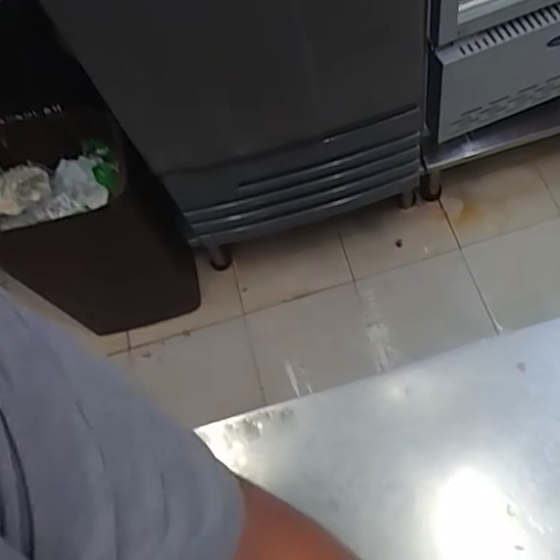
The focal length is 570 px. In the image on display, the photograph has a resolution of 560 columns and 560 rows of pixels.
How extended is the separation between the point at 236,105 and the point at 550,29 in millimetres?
649

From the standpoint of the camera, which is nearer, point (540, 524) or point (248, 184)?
point (540, 524)

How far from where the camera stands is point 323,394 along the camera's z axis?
1.611 ft

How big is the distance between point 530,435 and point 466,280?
105.9 centimetres

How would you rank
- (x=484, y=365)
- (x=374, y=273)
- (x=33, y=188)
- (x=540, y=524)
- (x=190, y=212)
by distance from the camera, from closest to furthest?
(x=540, y=524), (x=484, y=365), (x=33, y=188), (x=190, y=212), (x=374, y=273)

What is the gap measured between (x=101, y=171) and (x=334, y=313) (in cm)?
66.7

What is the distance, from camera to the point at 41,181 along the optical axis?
1.138m

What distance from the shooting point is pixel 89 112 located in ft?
3.787

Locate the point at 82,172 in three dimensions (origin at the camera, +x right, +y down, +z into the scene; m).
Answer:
(-0.346, -0.193, 1.138)

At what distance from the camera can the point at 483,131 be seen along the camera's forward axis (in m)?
1.334

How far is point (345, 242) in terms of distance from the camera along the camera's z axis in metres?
1.535

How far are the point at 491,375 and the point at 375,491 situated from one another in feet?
0.458

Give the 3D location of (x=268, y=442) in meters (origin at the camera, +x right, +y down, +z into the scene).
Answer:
(-0.008, 0.137, 0.481)

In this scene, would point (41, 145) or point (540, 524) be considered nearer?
point (540, 524)

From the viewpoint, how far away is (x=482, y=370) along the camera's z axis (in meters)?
0.467

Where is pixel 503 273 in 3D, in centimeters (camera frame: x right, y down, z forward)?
(60.7, -1.9, 146.1)

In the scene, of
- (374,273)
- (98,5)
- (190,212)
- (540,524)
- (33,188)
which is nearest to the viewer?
(540,524)

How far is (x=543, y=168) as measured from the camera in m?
1.508

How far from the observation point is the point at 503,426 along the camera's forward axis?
446 millimetres

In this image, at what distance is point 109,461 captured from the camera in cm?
21.0

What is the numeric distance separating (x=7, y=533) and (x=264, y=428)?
33.1 centimetres

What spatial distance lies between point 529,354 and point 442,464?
124mm

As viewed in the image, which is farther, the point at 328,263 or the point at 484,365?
the point at 328,263
